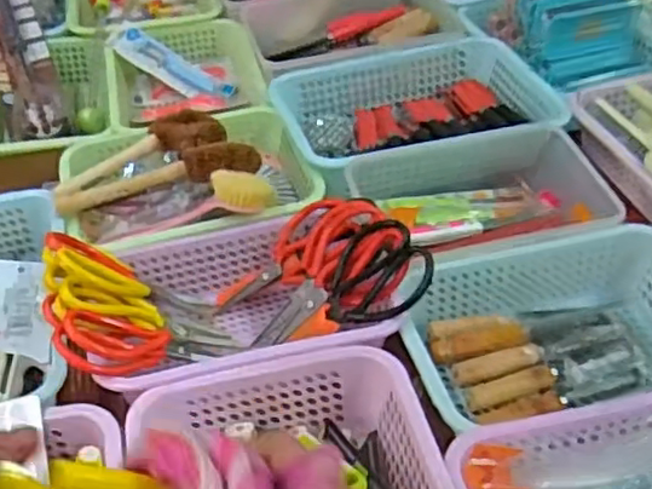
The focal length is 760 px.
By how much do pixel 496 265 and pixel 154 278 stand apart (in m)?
0.365

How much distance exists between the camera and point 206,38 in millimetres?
1233

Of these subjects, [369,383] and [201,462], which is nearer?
[201,462]

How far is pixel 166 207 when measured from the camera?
2.872 feet

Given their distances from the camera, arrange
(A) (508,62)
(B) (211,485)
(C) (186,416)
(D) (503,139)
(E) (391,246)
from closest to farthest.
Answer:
(B) (211,485), (C) (186,416), (E) (391,246), (D) (503,139), (A) (508,62)

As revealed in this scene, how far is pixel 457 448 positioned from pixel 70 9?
1.004 m

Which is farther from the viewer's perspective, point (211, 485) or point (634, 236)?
point (634, 236)

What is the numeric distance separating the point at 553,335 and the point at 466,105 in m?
0.413

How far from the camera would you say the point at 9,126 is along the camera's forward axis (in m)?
1.050

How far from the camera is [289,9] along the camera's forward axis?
1310mm

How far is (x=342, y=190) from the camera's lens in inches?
35.03

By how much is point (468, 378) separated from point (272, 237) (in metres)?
0.268

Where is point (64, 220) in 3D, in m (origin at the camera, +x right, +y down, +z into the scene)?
(-0.299, -0.027, 0.852)

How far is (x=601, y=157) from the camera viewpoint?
0.965 meters

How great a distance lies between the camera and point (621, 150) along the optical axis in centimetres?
92.8

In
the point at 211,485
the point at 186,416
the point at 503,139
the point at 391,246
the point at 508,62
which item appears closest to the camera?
the point at 211,485

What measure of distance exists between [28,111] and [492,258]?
65.8cm

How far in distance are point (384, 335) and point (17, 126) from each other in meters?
0.630

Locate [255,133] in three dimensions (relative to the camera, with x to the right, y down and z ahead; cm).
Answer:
(-9.5, -14.5, 103.1)

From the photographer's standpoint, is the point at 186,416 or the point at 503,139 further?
the point at 503,139

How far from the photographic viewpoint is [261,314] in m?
0.830

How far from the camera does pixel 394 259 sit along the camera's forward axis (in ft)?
2.438

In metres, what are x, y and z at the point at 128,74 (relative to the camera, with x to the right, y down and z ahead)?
(-0.316, -0.269, 1.224)
